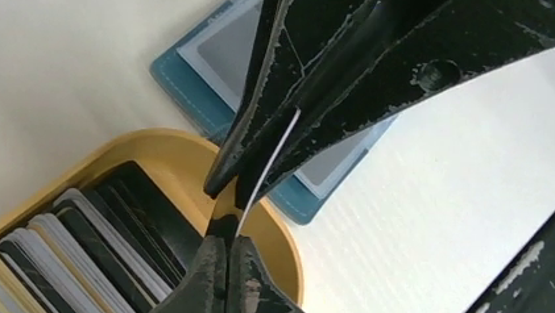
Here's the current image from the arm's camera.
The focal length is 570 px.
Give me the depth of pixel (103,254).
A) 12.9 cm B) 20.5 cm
B
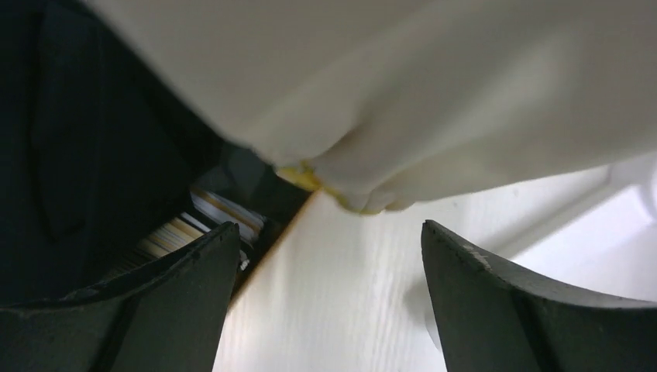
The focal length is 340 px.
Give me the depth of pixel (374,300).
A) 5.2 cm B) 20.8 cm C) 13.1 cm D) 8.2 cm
B
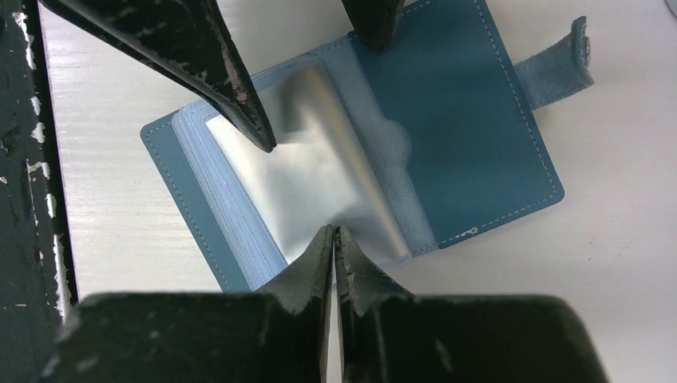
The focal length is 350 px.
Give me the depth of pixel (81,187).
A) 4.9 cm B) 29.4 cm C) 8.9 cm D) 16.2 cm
D
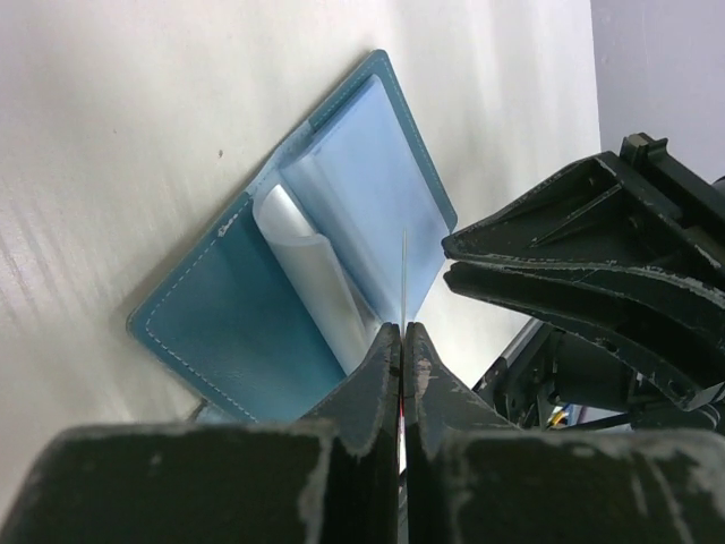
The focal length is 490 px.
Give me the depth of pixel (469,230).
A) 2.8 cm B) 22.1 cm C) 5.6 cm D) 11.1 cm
B
